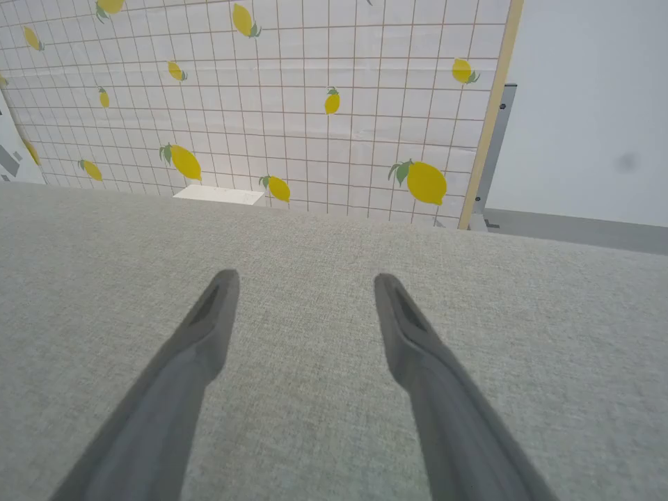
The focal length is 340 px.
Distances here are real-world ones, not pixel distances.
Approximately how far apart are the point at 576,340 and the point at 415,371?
0.421 ft

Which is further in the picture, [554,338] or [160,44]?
[160,44]

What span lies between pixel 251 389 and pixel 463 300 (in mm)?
118

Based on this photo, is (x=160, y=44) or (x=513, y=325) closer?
(x=513, y=325)

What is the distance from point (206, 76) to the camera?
71.8 centimetres

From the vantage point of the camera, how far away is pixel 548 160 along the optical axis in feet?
2.635

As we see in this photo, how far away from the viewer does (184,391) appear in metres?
0.068

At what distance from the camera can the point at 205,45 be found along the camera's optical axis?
683mm

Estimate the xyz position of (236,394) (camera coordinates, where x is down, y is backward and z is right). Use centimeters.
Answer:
(5.7, -13.3, -3.9)

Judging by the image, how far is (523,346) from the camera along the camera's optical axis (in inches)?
6.45

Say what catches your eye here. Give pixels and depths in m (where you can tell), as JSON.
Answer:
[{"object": "pale wooden strip", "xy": [492, 110], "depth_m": 0.642}, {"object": "backdrop panel", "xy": [265, 104], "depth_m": 0.725}, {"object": "plain white wall", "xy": [613, 104], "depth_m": 0.720}, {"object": "small white block", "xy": [220, 195]}]

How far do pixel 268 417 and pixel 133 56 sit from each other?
2.938 ft

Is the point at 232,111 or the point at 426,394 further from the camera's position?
the point at 232,111

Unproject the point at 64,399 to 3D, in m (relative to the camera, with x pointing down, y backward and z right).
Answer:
(0.060, -0.125, -0.108)

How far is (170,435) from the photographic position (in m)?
0.061

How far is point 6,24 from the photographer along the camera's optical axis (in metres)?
0.740

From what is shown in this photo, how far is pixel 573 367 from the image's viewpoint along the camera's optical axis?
0.507 feet

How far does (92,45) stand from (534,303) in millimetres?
999
